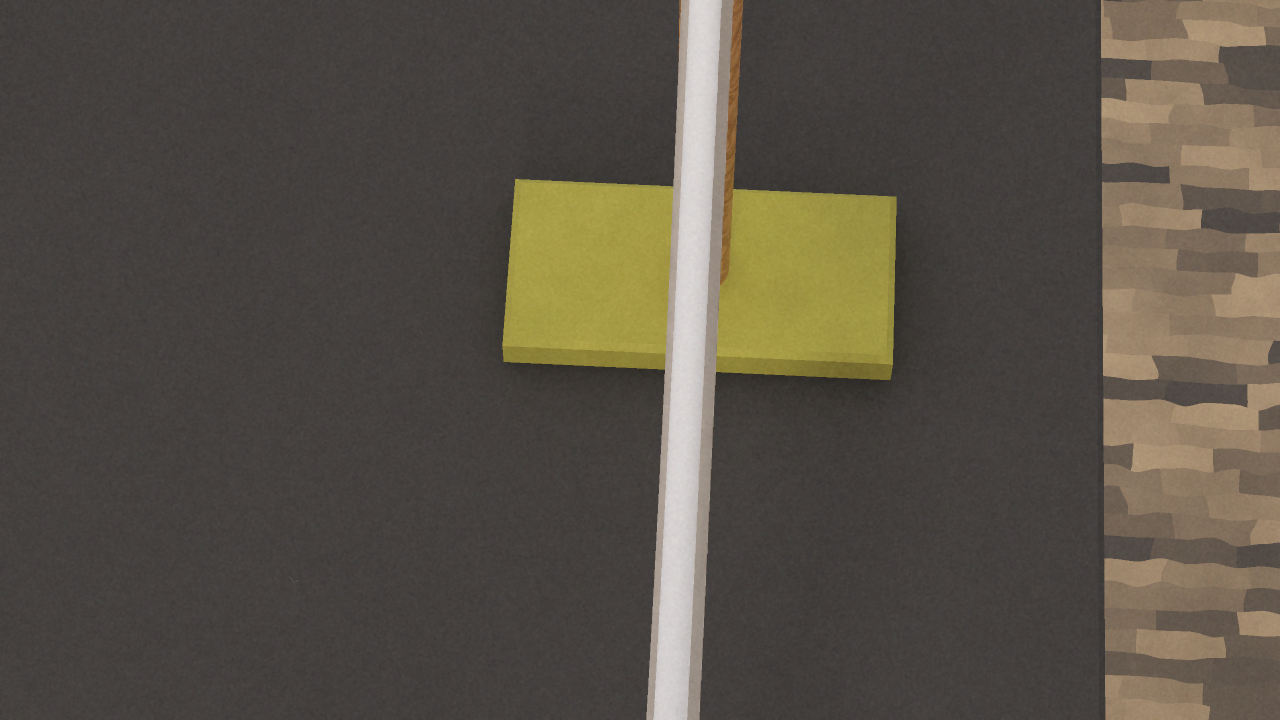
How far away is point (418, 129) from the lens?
1.033m

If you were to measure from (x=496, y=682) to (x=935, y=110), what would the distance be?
228 mm

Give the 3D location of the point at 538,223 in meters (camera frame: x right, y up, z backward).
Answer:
(-0.030, 0.041, -1.003)

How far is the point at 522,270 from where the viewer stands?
39.21 inches

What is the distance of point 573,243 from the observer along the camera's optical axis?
3.280 ft

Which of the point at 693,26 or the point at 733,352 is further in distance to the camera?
the point at 733,352

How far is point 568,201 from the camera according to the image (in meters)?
1.006

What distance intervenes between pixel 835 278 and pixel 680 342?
0.329 metres

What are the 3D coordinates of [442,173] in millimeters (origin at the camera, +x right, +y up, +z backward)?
(-60, 57, -1027)

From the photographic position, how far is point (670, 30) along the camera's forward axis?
1.048m

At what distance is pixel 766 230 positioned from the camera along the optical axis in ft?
3.286

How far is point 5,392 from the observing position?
995mm

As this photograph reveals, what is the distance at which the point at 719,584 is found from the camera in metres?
0.970

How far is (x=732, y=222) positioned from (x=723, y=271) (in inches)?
0.86

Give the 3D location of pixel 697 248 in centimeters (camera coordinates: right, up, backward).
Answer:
(1.1, 2.2, -67.2)

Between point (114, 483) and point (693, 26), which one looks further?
point (114, 483)

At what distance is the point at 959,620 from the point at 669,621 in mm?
324

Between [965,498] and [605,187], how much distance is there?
0.142m

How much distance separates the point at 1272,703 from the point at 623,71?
32.96 inches

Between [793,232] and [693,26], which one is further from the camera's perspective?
[793,232]

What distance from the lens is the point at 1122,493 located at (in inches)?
71.31
